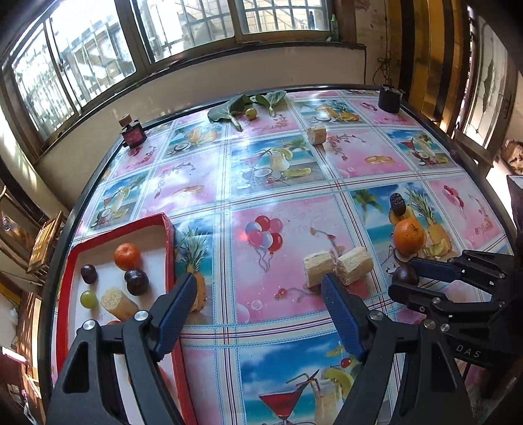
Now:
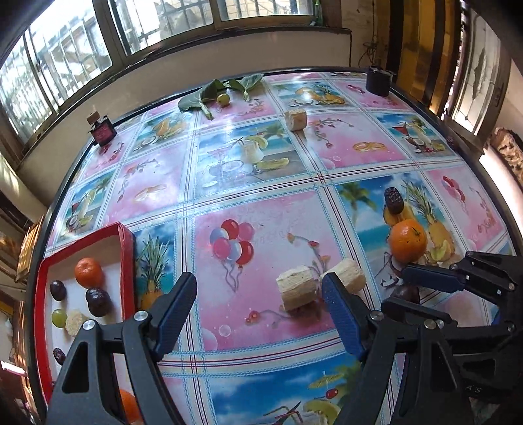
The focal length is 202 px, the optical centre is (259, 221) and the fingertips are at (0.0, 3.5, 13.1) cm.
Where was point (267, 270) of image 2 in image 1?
[293, 256]
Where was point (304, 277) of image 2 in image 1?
[325, 257]
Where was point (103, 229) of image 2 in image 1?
[146, 219]
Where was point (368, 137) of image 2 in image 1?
[378, 151]
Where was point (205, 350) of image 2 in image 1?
[238, 323]
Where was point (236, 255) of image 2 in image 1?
[268, 244]
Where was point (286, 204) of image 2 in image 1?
[308, 205]
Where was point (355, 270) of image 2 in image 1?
[364, 254]
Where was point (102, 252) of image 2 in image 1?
[141, 239]
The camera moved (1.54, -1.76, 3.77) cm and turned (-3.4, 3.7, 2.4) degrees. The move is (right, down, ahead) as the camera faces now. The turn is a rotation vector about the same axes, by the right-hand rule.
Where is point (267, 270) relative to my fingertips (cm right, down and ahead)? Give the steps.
Same point in image 1: (293, 256)
Lens distortion: small
Corrected for the turn = (293, 256) rotated by (3.4, -3.7, -2.4) degrees = (281, 242)
Disparity in y = 242 - 270 = -28 px
Pixels from centre = 242 - 221 = 21 px
Depth = (focal length * move down - pixels from centre * move ahead) / disparity = (202 * (-1.76) - 21 * 3.77) / (-28) = (-355.52 - 79.17) / (-28) = -434.69 / (-28) = 15.5 cm
Right of the camera = (x - centre x) * depth / focal length = (267 - 259) * 15.5 / 202 = 0.6 cm
Down from the camera = (y - centre y) * depth / focal length = (270 - 221) * 15.5 / 202 = 3.8 cm
From the fingertips = (right, down, depth) - fingertips = (0.6, 3.8, 15.5) - (0.0, 3.5, 13.1) = (0.6, 0.3, 2.4) cm
Between the fingers? no
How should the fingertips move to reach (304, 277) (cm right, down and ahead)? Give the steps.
Same point in image 1: (325, 257)
Lens distortion: small
Corrected for the turn = (325, 257) rotated by (3.4, -3.7, -2.4) degrees = (312, 242)
Disparity in y = 242 - 277 = -35 px
Pixels from centre = 242 - 221 = 21 px
Depth = (focal length * move down - pixels from centre * move ahead) / disparity = (202 * (-1.76) - 21 * 3.77) / (-35) = (-355.52 - 79.17) / (-35) = -434.69 / (-35) = 12.4 cm
Right of the camera: about 2.9 cm
Down from the camera: about 3.6 cm
From the fingertips = (right, down, depth) - fingertips = (2.9, 3.6, 12.4) - (0.0, 3.5, 13.1) = (2.9, 0.1, -0.7) cm
Between the fingers? maybe
